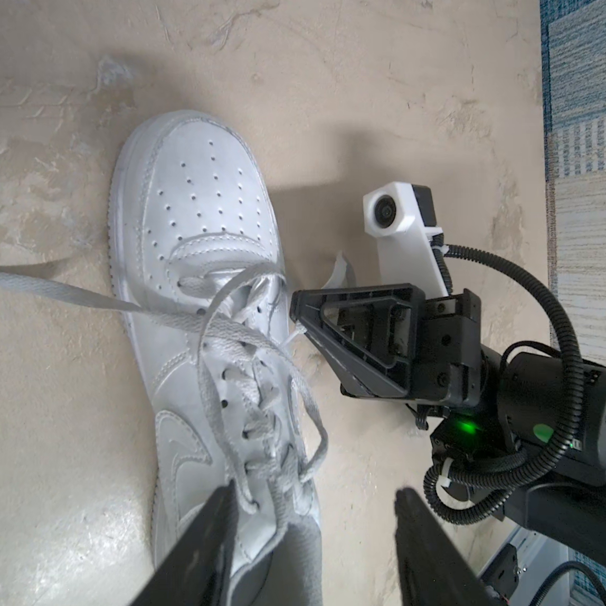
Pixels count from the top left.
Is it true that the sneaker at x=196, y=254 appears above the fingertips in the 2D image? Yes.
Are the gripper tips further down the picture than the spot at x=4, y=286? Yes.
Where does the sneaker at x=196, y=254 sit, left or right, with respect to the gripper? It's left for the sneaker at x=196, y=254.
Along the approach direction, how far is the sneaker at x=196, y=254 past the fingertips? About 92 millimeters along the axis.
